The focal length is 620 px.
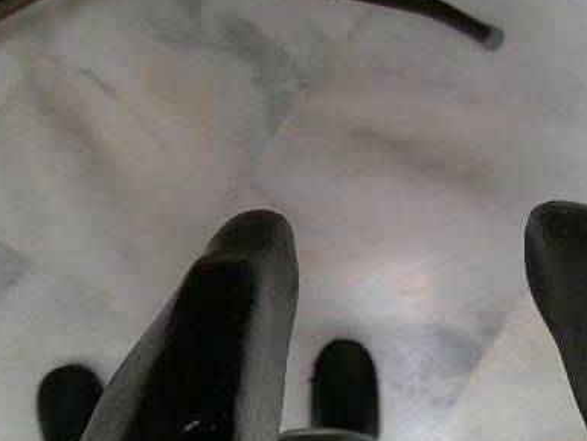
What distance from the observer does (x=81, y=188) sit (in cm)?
70.0

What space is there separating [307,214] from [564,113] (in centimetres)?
32.0

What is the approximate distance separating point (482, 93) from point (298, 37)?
0.735ft

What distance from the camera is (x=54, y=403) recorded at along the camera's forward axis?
2.127 ft

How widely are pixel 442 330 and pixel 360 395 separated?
0.366ft

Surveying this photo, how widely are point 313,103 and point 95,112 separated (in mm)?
248

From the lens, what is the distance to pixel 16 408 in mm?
672

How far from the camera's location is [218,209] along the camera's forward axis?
68.5cm

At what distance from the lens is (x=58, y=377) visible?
663 mm

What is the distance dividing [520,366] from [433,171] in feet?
0.75

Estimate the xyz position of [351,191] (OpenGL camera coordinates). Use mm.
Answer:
(65, 32, -678)

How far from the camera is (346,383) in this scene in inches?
24.88

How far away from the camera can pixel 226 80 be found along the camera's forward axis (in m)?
0.71

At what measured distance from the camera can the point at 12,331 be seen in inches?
26.90

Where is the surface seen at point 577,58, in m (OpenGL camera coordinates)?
(0.335, 0.191, -0.688)

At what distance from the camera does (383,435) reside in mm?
643

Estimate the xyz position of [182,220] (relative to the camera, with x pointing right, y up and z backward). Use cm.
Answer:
(-12.0, 0.1, -68.6)

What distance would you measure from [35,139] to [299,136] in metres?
0.30
